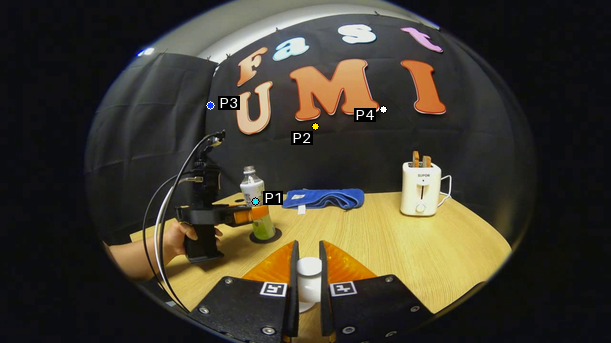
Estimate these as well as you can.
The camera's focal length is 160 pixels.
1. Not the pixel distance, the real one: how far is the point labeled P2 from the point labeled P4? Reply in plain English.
distance from the point labeled P2 to the point labeled P4 is roughly 0.307 m
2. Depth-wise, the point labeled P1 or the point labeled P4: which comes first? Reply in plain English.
Of the point labeled P1 and the point labeled P4, the one in front from the camera's view is the point labeled P1.
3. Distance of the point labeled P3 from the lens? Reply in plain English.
The estimated depth of the point labeled P3 from the camera is 0.869 m.
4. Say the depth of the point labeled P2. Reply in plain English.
The depth at the point labeled P2 is 0.633 m.
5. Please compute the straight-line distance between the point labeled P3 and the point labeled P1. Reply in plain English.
The point labeled P1 lies at a distance from the point labeled P3 of about 1.048 m.
